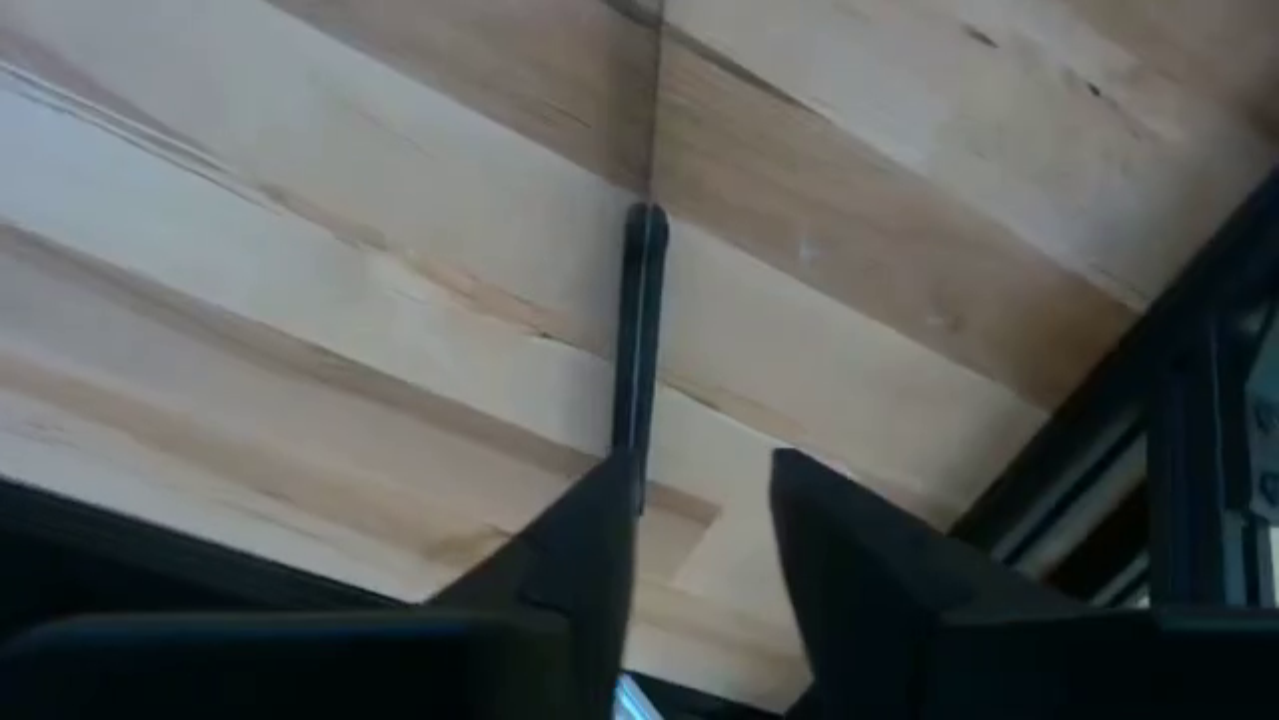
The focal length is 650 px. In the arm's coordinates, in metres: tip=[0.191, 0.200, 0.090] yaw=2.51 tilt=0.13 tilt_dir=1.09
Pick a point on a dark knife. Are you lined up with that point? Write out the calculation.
Dark knife: pixel (640, 341)
Where the gripper would land: (681, 262)
Offset right in the image ~ -0.014 m
Offset up in the image ~ -0.025 m
Image right, in the arm's axes = (cos(yaw), sin(yaw)) = (cos(2.51), sin(2.51)) = (-0.807, 0.590)
Image up, in the arm's axes = (-sin(yaw), cos(yaw)) = (-0.590, -0.807)
Move = offset right * image right + offset up * image up = -0.014 * (-0.807, 0.590) + (-0.025) * (-0.590, -0.807) = (0.026, 0.012) m
Target = tip + move = (0.191, 0.200) + (0.026, 0.012) = (0.217, 0.212) m
Length of the move = sqrt(0.026**2 + 0.012**2) = 0.029 m
Lined up (within 0.02 m)? 0.029 >= 0.02, so no
